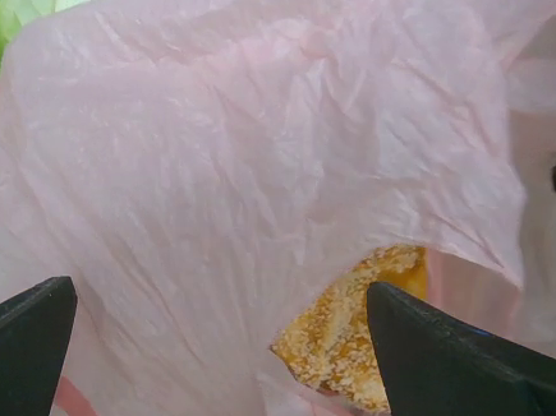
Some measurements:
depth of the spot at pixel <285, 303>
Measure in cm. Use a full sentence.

The range from the camera to the spot at pixel <285, 303> is 15.5 cm.

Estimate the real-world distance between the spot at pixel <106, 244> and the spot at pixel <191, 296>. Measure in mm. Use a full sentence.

Between the spot at pixel <106, 244> and the spot at pixel <191, 296>, the distance is 30 mm.

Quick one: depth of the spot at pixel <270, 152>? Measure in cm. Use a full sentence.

From the lens, the spot at pixel <270, 152> is about 15.2 cm away.

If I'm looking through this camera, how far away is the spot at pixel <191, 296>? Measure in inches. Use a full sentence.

The spot at pixel <191, 296> lies at roughly 5.9 in from the camera.

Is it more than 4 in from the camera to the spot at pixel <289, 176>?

yes

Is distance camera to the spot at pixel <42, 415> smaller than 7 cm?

no

